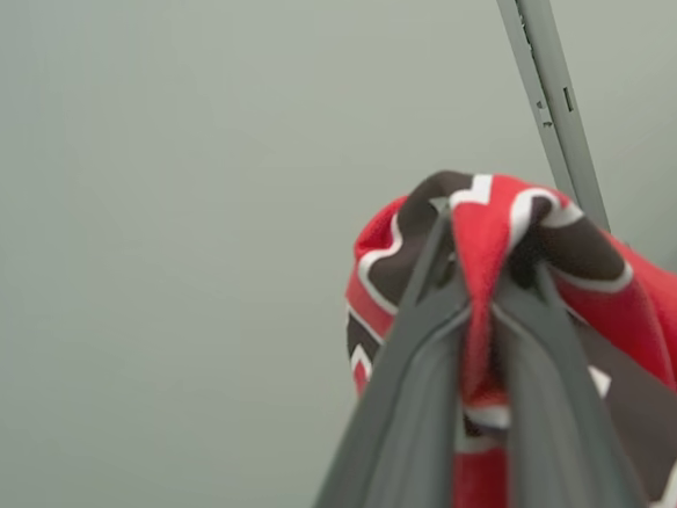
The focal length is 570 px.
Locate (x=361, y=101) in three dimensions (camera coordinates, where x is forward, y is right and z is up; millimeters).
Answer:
(654, 27, 176)

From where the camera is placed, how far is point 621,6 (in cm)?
75.4

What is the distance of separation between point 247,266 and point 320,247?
8.3cm

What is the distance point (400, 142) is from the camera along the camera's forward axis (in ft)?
2.242

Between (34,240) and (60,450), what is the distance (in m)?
0.211

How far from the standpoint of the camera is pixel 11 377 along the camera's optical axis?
59.3 centimetres

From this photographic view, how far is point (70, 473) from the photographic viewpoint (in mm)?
629

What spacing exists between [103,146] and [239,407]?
1.021 ft

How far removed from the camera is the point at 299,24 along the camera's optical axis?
61.2cm

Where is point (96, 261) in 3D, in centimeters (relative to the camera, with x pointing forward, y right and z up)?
(59.6, -22.5, -0.6)

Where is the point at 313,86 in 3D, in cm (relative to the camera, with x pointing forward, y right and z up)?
(63.3, -2.5, 18.5)

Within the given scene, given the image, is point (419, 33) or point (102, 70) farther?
point (419, 33)

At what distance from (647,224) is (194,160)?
28.18 inches

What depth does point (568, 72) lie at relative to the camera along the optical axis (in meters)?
0.751

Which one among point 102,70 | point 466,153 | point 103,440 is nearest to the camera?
point 102,70

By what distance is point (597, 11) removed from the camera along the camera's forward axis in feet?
2.437

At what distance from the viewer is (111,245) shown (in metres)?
0.598

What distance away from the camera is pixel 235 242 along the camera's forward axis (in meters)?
0.640

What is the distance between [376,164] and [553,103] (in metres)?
0.292

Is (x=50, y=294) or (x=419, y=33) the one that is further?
(x=419, y=33)

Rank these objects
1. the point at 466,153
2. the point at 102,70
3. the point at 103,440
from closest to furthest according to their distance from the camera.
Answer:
the point at 102,70 → the point at 103,440 → the point at 466,153

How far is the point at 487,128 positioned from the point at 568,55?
174 mm

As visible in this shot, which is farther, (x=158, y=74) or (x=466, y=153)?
(x=466, y=153)
